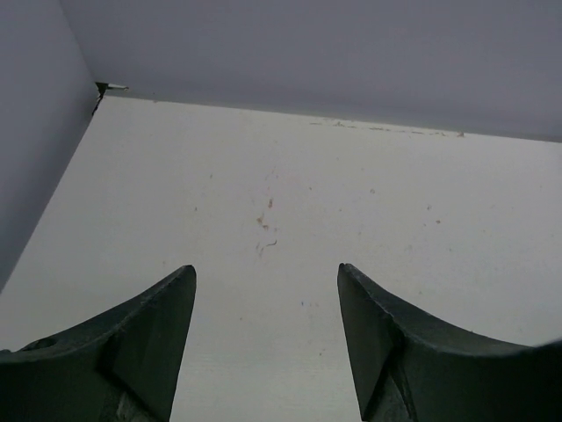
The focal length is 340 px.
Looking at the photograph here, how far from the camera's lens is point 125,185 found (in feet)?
1.637

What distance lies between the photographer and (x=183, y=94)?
62.3 centimetres

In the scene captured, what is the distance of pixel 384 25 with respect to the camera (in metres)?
0.499

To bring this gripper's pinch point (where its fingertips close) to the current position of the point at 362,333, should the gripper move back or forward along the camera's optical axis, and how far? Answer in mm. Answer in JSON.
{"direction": "back", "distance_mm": 38}

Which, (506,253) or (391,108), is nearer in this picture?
(506,253)

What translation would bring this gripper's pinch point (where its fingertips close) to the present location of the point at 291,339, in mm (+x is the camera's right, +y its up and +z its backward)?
(13, -123, -253)

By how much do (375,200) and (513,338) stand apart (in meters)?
0.252

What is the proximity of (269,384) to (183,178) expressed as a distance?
312 mm

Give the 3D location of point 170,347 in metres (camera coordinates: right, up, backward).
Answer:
(-0.039, -0.045, -0.114)

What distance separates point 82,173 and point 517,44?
0.677 m

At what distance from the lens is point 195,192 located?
50.3cm

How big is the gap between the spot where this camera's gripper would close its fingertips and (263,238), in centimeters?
32.4

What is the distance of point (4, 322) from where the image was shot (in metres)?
0.382

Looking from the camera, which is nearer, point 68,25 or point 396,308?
point 396,308

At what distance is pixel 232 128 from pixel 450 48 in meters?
0.365

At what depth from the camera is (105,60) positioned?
583 millimetres

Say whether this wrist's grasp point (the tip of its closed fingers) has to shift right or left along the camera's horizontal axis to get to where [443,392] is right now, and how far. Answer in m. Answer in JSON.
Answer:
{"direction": "right", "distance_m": 0.034}

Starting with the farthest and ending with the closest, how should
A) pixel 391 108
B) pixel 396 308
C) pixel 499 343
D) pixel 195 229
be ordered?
pixel 391 108 > pixel 195 229 > pixel 396 308 > pixel 499 343

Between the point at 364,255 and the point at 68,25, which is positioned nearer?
the point at 364,255

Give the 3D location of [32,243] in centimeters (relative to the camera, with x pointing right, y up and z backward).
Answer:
(-32.8, -3.8, -43.6)

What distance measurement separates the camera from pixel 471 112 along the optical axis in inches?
24.08

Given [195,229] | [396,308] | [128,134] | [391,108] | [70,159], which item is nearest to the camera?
[396,308]

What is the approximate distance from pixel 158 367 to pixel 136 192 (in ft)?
1.433

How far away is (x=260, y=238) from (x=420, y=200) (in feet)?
0.850

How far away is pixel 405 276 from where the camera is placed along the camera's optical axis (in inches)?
18.08

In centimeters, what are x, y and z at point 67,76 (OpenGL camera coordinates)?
(-35.4, 22.0, -54.5)

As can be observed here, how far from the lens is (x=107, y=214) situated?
0.470 metres
